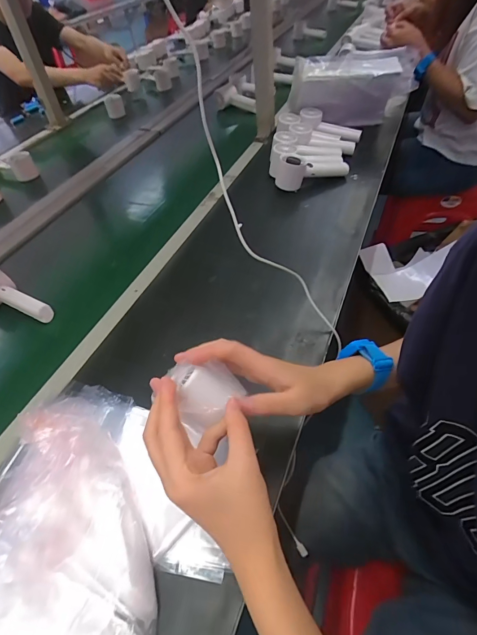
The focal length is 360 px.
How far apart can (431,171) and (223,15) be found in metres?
1.690

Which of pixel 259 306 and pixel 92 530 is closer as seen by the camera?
pixel 92 530

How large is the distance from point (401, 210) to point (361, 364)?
1.028 m

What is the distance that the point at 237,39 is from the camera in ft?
5.485

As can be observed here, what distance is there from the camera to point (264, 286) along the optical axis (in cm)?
58.8

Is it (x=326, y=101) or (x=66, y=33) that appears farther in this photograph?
(x=66, y=33)

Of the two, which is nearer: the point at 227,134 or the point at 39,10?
the point at 227,134

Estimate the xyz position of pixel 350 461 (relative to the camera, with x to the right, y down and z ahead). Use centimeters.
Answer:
(17.0, 22.1, 54.0)

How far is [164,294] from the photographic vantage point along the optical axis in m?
0.584

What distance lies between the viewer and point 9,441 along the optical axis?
16.20 inches

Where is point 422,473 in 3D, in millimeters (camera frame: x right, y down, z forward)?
(187, 159, 363)

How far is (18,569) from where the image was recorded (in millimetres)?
301

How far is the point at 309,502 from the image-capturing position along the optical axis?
0.531 metres

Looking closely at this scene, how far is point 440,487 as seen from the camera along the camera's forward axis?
13.99 inches

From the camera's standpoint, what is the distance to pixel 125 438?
1.337 ft

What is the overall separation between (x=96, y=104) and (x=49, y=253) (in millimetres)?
525

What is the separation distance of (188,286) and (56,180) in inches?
48.61

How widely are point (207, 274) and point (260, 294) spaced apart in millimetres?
107

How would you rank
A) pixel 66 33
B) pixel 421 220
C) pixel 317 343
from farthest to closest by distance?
1. pixel 66 33
2. pixel 421 220
3. pixel 317 343

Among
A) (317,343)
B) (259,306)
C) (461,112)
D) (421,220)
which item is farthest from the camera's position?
(421,220)

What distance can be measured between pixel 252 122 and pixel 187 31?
1.083 metres

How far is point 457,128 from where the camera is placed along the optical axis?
1.003 metres

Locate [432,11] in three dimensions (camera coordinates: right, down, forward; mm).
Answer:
(501, -792, 966)
